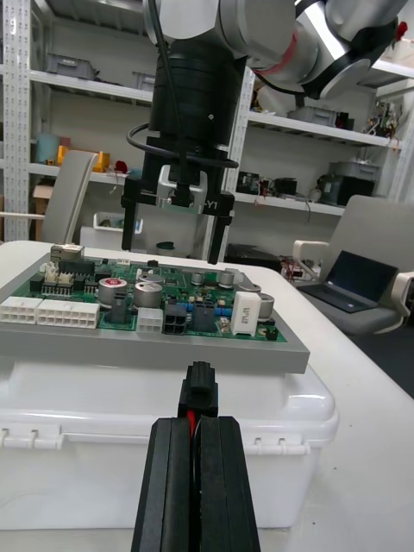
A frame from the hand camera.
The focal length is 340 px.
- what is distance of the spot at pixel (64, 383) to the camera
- approximately 18.8 centimeters
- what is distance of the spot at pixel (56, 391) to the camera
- approximately 18.7 centimeters
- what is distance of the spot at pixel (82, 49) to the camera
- approximately 258.1 centimeters
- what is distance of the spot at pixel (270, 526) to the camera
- approximately 23.8 centimeters
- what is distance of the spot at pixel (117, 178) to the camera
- approximately 241.8 centimeters
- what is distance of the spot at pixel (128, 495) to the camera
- approximately 21.4 centimeters
